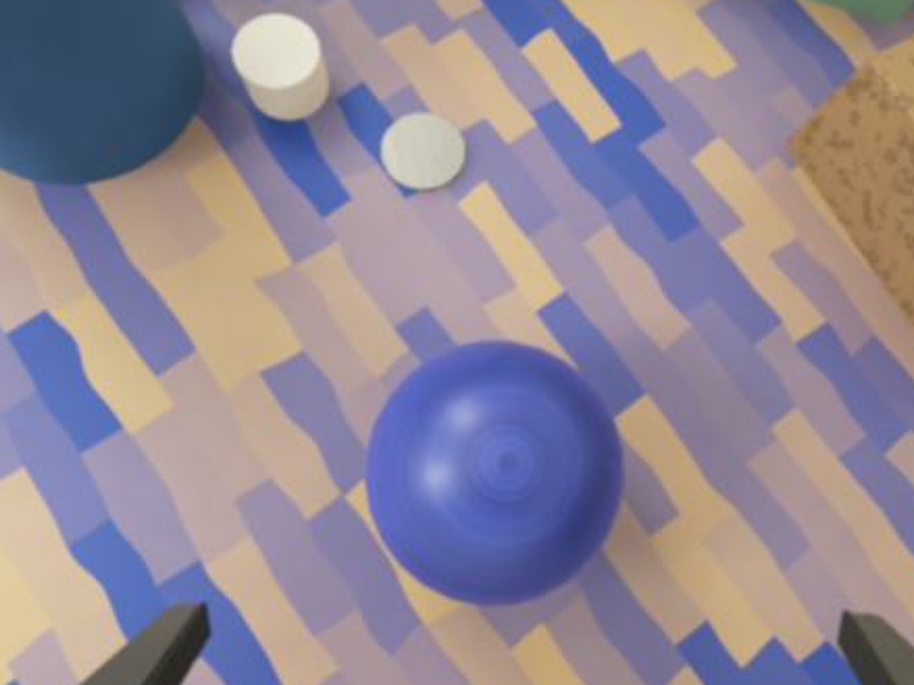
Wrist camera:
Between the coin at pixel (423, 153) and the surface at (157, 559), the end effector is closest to the surface at (157, 559).
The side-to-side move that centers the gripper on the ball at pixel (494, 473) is 6mm left.
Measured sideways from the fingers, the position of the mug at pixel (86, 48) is 94mm left.
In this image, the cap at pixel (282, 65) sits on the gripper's left.
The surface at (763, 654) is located 99mm from the end effector's fingertips.
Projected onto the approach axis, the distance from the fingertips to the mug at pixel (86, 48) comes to 69mm.
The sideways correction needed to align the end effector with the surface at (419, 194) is 31mm left.
